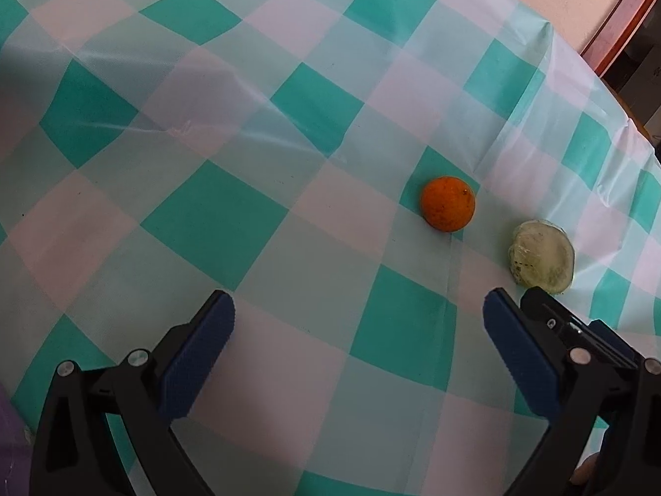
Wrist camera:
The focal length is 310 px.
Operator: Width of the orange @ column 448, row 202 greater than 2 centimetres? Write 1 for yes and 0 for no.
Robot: 1
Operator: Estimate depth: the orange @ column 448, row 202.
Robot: approx. 18.9 centimetres
